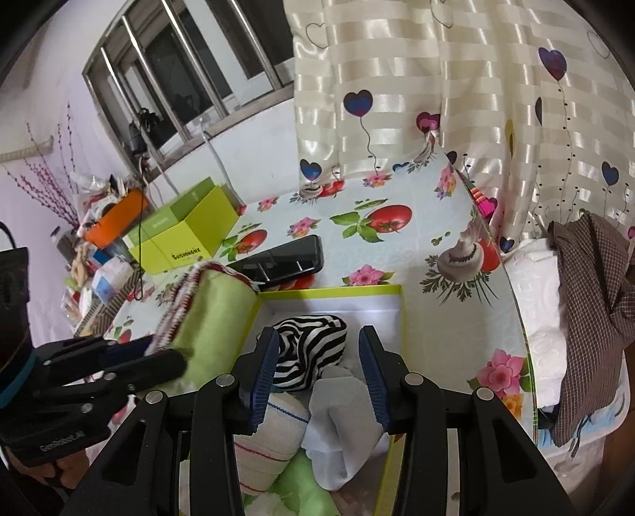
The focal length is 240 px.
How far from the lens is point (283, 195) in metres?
0.525

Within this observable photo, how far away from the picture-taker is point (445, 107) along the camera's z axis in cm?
27.1

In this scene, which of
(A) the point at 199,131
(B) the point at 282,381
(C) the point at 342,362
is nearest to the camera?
(B) the point at 282,381

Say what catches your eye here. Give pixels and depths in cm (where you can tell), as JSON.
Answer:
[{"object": "brown checked cloth", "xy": [587, 310]}, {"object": "black-and-white striped sock ball", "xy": [310, 349], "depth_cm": 17.9}, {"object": "box", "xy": [337, 294], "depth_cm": 22.9}]

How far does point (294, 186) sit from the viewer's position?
50.8cm

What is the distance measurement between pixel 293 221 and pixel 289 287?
165 mm

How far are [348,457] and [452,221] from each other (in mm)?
254

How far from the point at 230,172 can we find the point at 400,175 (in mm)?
378

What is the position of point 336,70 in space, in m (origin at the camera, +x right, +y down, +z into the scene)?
(0.027, -0.282, 0.258)

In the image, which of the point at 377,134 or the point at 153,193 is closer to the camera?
the point at 377,134

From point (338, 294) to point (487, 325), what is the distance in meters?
0.138

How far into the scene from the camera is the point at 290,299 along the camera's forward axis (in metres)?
0.252

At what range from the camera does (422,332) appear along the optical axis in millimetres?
195

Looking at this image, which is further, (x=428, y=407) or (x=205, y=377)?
(x=205, y=377)

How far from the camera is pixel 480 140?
0.998 feet

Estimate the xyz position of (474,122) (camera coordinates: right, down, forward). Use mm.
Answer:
(257, -242, 283)

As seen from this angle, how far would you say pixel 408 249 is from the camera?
0.273 m

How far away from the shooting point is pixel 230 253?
438 millimetres
